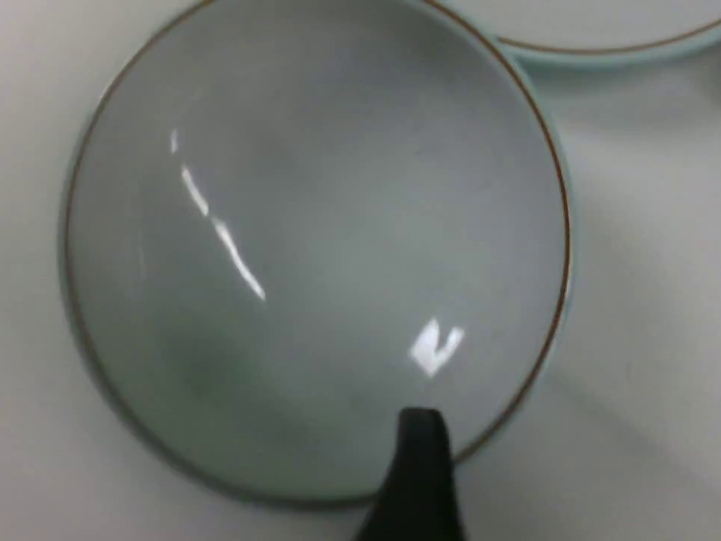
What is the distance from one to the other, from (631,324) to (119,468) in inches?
6.70

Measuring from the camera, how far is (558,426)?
0.219 meters

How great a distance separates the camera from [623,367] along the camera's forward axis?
22.1 cm

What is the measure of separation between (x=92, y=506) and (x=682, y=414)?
0.190 meters

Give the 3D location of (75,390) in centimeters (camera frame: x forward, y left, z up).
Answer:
(21.6, 9.1, -3.8)

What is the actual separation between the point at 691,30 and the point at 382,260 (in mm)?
115

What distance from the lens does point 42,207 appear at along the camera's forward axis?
0.218 metres

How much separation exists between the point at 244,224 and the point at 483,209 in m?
0.075

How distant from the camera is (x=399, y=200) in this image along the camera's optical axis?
218 mm

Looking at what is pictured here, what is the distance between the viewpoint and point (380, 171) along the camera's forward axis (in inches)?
8.55

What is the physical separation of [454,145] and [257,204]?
6.4 centimetres

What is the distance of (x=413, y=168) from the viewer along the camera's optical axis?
8.55 inches

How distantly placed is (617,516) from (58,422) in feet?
0.593

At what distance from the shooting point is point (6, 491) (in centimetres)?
21.4

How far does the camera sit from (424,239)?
219 mm

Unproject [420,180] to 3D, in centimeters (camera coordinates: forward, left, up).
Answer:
(21.8, -1.9, 2.9)

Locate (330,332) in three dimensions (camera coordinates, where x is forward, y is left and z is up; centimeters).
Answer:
(21.5, 1.0, -2.0)

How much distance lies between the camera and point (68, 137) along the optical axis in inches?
8.64
